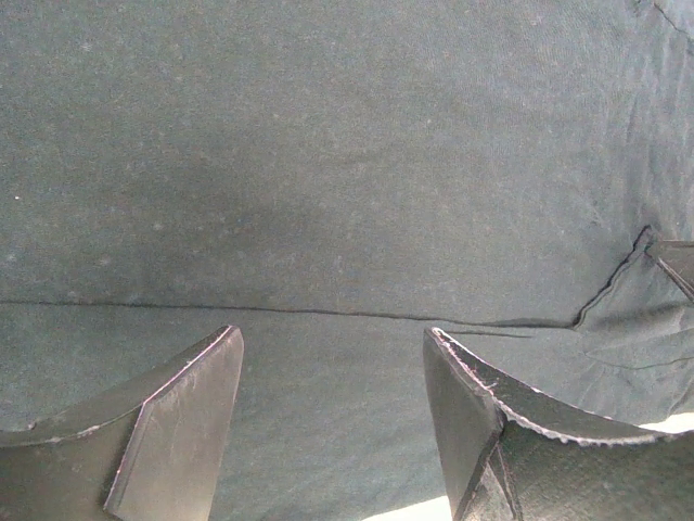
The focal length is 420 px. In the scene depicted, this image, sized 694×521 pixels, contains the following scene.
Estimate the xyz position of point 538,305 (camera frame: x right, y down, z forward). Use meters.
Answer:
(0.132, 0.030, 0.302)

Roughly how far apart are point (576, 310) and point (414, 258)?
17.6 centimetres

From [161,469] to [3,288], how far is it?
0.110 meters

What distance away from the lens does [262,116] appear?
173 millimetres

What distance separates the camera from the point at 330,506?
26.0cm

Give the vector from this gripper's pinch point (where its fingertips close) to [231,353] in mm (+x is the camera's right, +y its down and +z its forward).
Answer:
(-30, 4, -16)

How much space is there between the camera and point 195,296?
0.180 meters

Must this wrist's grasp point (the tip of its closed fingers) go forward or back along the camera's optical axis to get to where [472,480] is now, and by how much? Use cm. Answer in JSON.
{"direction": "back", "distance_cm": 5.9}

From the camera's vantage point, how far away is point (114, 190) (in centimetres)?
15.4

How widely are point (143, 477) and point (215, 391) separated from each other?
0.040 m

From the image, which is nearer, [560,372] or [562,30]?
[562,30]

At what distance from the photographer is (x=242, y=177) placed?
0.176 meters

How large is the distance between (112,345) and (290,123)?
0.381ft

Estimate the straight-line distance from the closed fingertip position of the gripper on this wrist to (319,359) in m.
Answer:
0.076

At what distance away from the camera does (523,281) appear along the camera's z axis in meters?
0.285

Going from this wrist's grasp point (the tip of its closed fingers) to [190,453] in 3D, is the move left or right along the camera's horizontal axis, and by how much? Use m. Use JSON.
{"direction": "left", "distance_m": 0.030}

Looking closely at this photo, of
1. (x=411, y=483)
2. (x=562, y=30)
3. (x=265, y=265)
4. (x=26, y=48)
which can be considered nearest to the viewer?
(x=26, y=48)

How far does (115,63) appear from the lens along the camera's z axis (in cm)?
14.4

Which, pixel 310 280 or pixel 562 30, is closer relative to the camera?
pixel 310 280

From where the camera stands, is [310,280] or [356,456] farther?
[356,456]

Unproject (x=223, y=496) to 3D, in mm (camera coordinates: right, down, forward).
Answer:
(-67, 119, 214)

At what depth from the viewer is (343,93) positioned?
0.612 feet

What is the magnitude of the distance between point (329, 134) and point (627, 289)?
0.310 m

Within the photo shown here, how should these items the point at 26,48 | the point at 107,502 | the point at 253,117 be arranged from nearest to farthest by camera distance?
the point at 107,502 < the point at 26,48 < the point at 253,117

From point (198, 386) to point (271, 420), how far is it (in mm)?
121

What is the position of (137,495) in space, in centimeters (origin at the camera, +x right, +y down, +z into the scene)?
(-3.9, 4.1, 7.5)

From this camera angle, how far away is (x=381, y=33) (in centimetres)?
18.7
